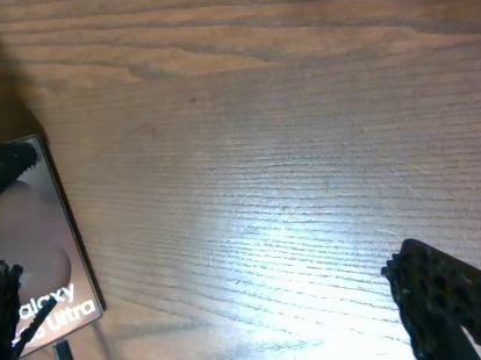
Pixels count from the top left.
you're the gripper. is the phone at (21, 232) less than 17 cm from your fingertips? (yes/no)
No.
